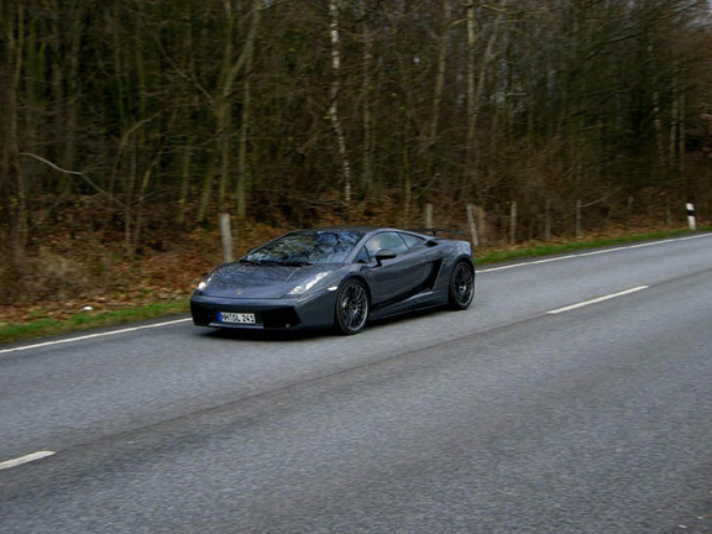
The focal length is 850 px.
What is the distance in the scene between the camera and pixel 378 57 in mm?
23290

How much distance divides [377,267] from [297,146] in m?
13.0

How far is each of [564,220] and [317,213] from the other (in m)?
9.57

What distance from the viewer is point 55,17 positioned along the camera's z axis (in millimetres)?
19068

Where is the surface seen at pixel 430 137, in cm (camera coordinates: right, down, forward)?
(204, -353, 2324)

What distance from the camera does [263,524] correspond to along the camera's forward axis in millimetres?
4249

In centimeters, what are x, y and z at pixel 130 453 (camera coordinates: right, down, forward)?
(-145, 119, 549)

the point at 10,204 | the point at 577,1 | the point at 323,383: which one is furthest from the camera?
the point at 577,1

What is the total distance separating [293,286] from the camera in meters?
9.69

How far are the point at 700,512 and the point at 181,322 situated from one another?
8270mm

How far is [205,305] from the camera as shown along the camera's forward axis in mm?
9823

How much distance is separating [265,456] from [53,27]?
18062 mm

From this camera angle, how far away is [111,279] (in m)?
16.1

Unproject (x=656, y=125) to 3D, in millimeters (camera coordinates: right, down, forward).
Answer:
(14759, -6940, 41540)

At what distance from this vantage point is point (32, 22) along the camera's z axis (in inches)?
797

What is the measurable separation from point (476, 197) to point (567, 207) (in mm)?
5167

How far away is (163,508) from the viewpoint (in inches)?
176

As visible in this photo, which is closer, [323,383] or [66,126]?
[323,383]

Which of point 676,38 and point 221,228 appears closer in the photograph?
point 221,228

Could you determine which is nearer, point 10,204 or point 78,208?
point 10,204

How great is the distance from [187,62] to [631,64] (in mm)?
25029

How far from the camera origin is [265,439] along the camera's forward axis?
228 inches

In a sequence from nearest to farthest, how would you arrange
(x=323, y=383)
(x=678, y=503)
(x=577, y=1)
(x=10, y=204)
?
(x=678, y=503) → (x=323, y=383) → (x=10, y=204) → (x=577, y=1)
